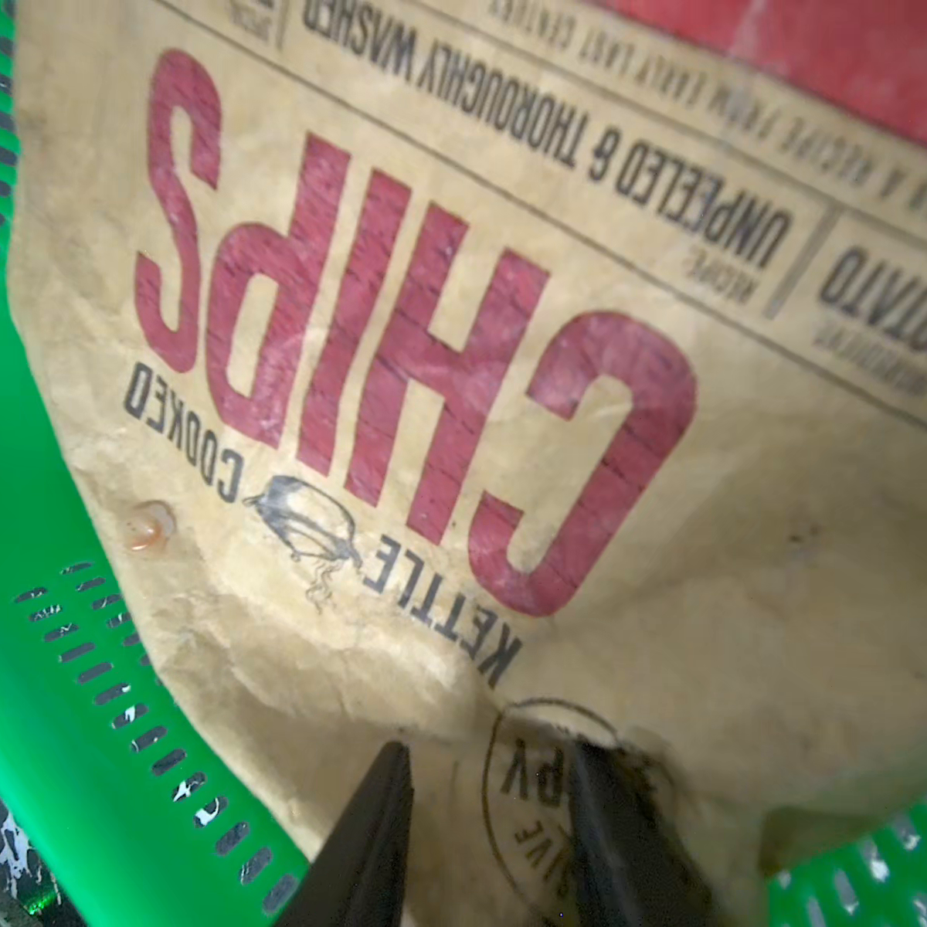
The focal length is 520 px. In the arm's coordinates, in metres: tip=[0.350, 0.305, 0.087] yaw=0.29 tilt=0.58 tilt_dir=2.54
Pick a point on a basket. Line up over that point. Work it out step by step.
Basket: pixel (114, 783)
Where the gripper would land: (495, 765)
Error right in the image ≈ -0.085 m
Error up in the image ≈ -0.015 m
Image right, in the arm's axes = (cos(yaw), sin(yaw)) = (cos(0.29), sin(0.29)) = (0.958, 0.286)
Image up, in the arm's axes = (-sin(yaw), cos(yaw)) = (-0.286, 0.958)
Move = error right · image right + error up · image up = -0.085 · (0.958, 0.286) + (-0.015) · (-0.286, 0.958) = (-0.077, -0.039) m
New position = tip + move = (0.350, 0.305) + (-0.077, -0.039) = (0.273, 0.266) m
Length of the move = √((-0.077)² + (-0.039)²) = 0.086 m
Lined up before the move (within 0.02 m)? 0.086 ≥ 0.02, so no
